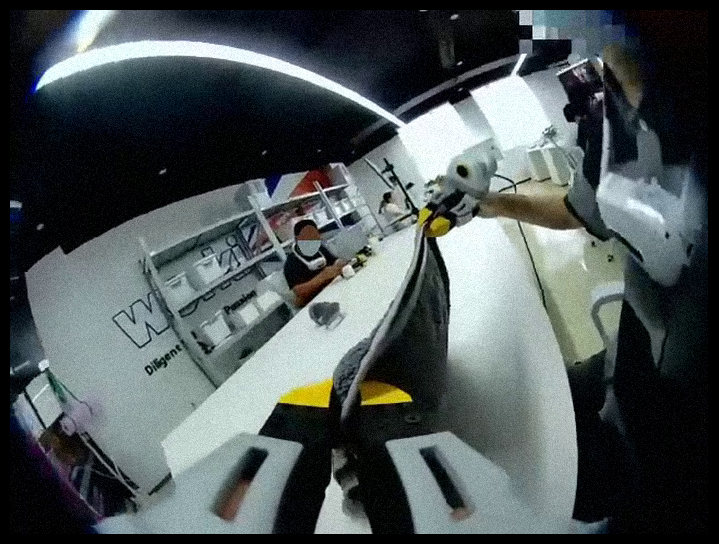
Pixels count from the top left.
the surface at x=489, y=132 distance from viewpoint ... 433 centimetres
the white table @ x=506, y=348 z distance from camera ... 34 centimetres
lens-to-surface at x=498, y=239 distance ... 77 centimetres
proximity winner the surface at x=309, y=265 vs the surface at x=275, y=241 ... the surface at x=309, y=265
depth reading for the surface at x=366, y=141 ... 530 centimetres
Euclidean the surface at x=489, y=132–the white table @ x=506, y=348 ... 640 centimetres
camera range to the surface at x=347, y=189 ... 519 centimetres
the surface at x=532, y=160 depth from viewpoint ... 384 centimetres
